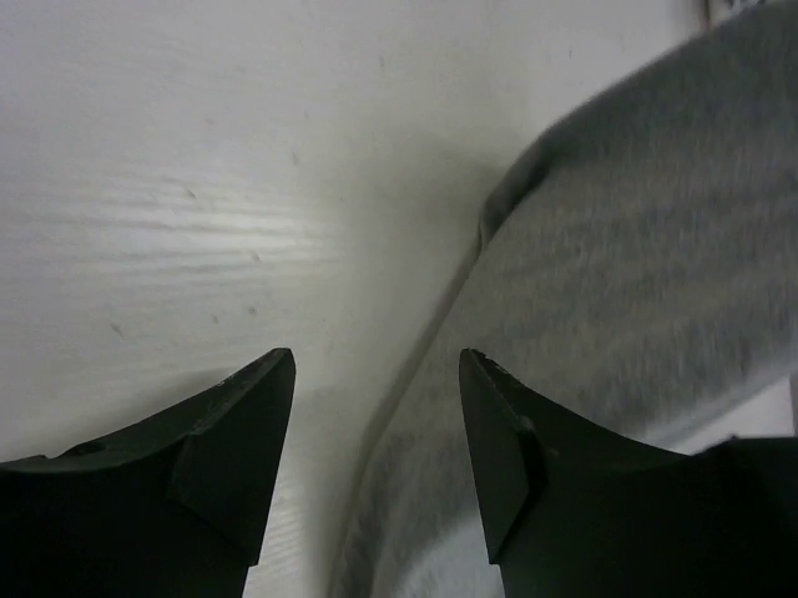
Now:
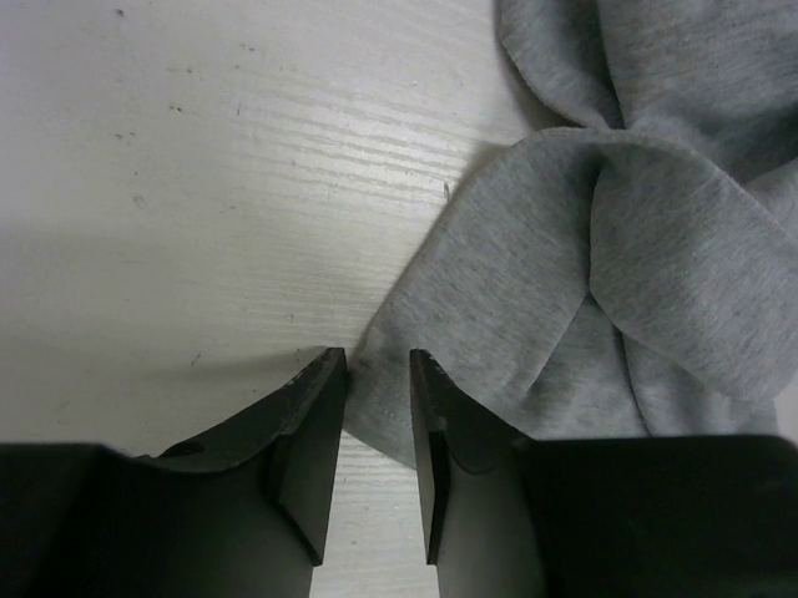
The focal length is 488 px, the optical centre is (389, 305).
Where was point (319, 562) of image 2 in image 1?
on the gripper
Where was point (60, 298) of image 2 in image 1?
out of view
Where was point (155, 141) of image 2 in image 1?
out of view
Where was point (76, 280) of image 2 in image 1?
out of view
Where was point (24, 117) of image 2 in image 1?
out of view
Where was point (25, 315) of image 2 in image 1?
out of view
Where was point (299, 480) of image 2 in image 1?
on the gripper
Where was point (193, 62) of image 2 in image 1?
out of view
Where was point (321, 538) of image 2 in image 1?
on the gripper
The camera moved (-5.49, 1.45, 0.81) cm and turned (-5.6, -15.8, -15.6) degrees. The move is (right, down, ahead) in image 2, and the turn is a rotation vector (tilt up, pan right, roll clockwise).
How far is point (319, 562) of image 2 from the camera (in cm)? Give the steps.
In image 1: it moves with the camera, so can't triangulate
Depth by eye ≈ 10.8 cm
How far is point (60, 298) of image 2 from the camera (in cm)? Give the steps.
In image 1: out of view, so can't triangulate
Depth by eye ≈ 12.4 cm
